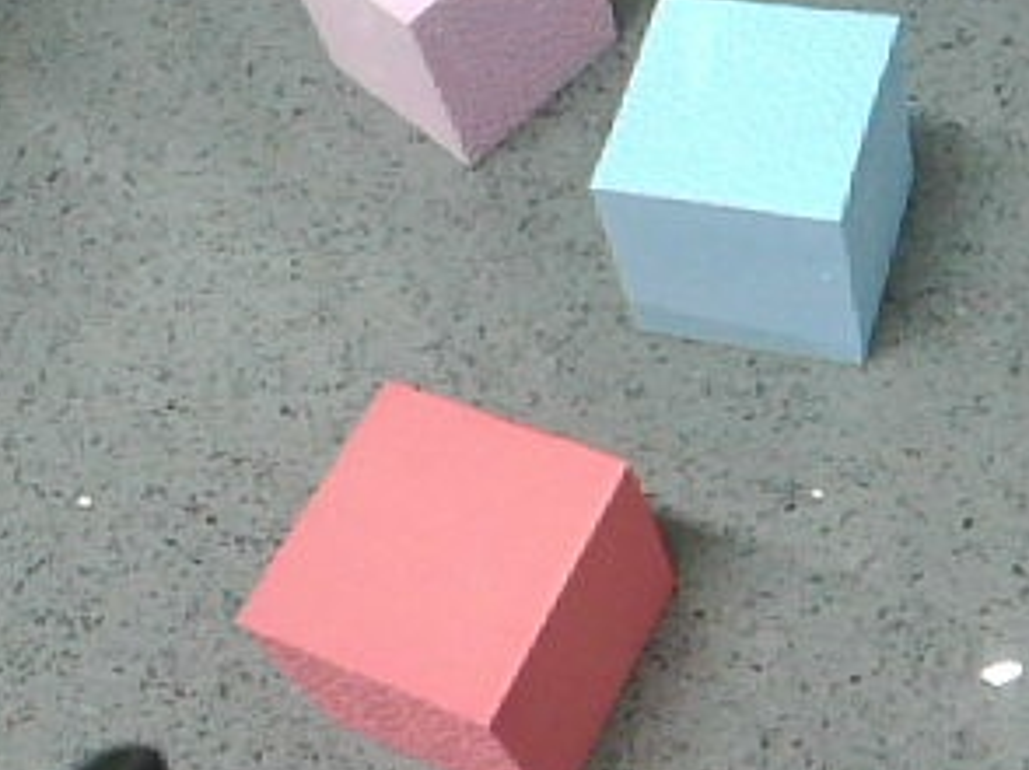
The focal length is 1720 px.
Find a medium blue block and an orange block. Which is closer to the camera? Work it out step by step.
Medium blue block: pixel (750, 187), depth: about 38.3 cm
Orange block: pixel (470, 582), depth: about 34.6 cm
Depths: 34.6 < 38.3
Closer: orange block
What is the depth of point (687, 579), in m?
0.404
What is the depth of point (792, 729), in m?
0.382
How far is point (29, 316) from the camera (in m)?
0.477
